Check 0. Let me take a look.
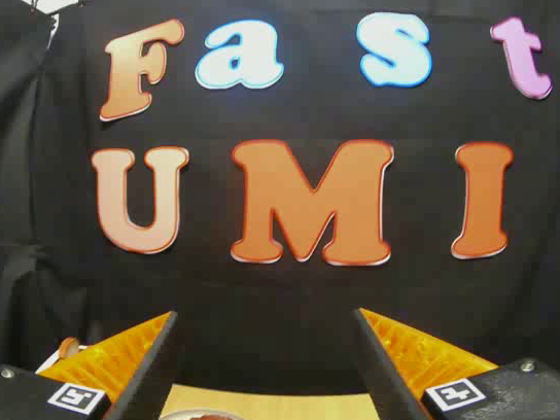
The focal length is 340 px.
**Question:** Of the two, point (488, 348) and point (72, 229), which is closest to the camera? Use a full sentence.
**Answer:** Comparing point (488, 348) with point (72, 229), the nearer to the camera is point (488, 348).

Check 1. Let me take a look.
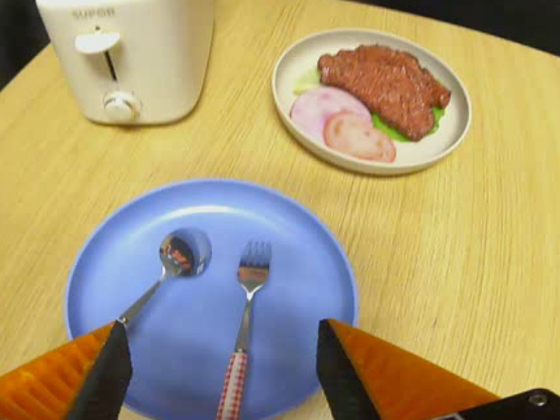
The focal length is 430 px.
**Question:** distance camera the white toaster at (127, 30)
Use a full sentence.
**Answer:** In this image, the depth of the white toaster at (127, 30) is roughly 276 mm.

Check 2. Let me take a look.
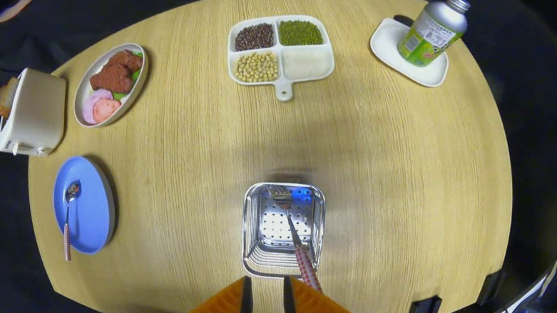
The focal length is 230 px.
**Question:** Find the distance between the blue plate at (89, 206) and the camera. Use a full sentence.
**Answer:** Looking through the camera, the blue plate at (89, 206) is about 333 mm away.

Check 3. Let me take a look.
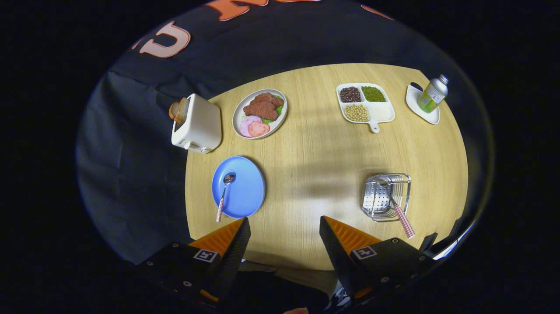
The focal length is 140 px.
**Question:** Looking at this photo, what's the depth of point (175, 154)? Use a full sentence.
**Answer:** The distance between the lens and point (175, 154) is 787 mm.

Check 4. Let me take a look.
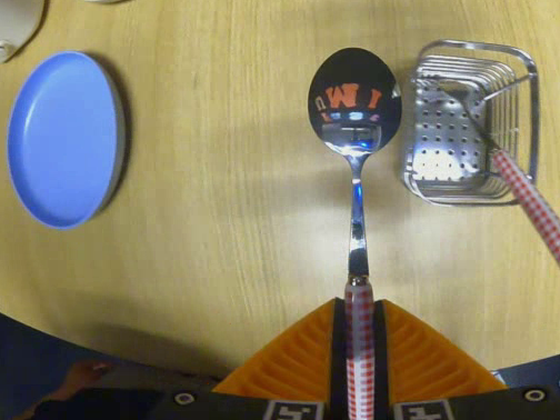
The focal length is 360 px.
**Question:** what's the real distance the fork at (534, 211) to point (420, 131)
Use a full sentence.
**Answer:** The distance from the fork at (534, 211) to point (420, 131) is 142 mm.

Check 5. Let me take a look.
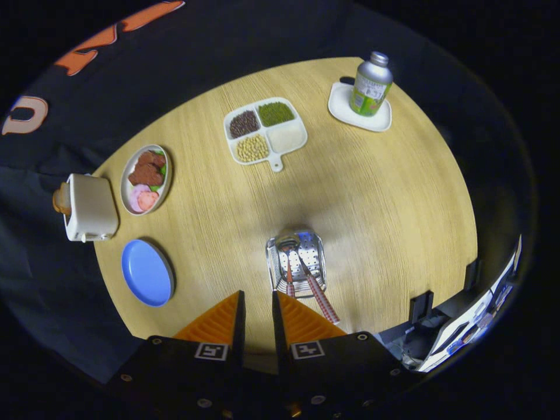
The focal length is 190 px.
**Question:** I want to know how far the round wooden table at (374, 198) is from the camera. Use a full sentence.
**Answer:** Along the camera's viewing axis, the round wooden table at (374, 198) is 320 mm out.

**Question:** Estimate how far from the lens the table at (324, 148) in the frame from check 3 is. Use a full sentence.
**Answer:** The depth of the table at (324, 148) in the frame from check 3 is 354 mm.

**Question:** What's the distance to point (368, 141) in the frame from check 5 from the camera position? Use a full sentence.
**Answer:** The range from the camera to point (368, 141) in the frame from check 5 is 324 mm.

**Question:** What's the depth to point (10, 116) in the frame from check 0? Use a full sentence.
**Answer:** The estimated depth of point (10, 116) in the frame from check 0 from the camera is 756 mm.

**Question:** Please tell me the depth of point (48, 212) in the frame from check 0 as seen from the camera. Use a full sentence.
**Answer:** Point (48, 212) in the frame from check 0 is at a depth of 866 mm.

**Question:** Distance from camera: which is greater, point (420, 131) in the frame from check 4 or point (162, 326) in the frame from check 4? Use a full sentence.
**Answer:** Given point (420, 131) in the frame from check 4 and point (162, 326) in the frame from check 4, the farther one from the lens is point (162, 326) in the frame from check 4.

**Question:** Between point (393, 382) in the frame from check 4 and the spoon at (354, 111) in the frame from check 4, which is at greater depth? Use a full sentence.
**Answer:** Between point (393, 382) in the frame from check 4 and the spoon at (354, 111) in the frame from check 4, the one lying at greater depth is the spoon at (354, 111) in the frame from check 4.

